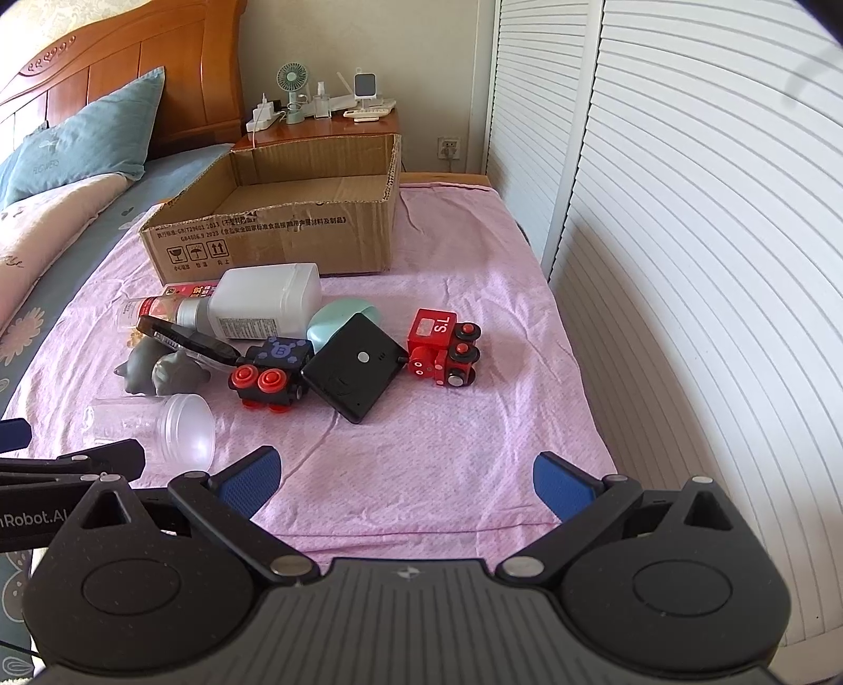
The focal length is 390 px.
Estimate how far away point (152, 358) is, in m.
0.241
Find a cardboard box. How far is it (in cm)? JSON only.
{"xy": [291, 215], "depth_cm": 30.7}
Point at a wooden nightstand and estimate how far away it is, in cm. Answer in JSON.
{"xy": [337, 124], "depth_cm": 98.2}
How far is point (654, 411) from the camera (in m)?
0.435
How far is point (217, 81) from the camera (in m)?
0.874
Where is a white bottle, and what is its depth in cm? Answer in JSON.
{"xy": [256, 303], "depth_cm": 28.1}
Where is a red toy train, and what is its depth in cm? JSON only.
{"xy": [443, 350], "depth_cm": 26.5}
